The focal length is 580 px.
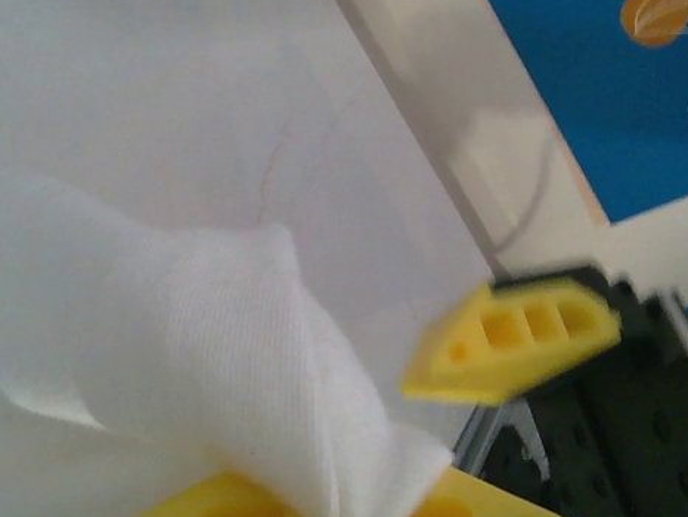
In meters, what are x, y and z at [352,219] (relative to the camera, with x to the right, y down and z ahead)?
(0.007, -0.036, 0.535)

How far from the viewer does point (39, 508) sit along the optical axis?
278 millimetres

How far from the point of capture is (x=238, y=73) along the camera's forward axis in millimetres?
491

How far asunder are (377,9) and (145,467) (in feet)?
1.92

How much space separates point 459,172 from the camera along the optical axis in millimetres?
740

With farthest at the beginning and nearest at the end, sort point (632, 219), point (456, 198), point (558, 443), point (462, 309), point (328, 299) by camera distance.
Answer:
point (456, 198) > point (632, 219) > point (328, 299) > point (558, 443) > point (462, 309)

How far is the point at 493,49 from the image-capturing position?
656 millimetres

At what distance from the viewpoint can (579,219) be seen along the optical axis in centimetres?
69.2

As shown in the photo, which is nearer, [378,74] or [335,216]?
[335,216]

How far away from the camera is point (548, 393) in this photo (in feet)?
0.69

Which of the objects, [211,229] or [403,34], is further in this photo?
[403,34]

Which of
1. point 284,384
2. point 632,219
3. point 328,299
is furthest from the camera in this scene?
point 632,219

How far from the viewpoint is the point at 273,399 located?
0.07 meters

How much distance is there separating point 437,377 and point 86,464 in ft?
0.74

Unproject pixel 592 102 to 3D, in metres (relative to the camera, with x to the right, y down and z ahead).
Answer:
(0.270, -0.169, 0.631)

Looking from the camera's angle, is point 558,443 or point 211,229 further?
point 211,229

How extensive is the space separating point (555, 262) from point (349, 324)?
1.184ft

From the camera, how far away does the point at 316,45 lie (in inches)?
23.31

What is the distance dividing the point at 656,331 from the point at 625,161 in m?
0.52

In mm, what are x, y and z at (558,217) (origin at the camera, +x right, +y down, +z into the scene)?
(259, -49, 703)

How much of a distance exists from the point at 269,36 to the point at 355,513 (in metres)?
0.53

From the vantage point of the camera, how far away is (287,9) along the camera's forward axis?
0.57 m

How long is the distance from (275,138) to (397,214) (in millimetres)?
159
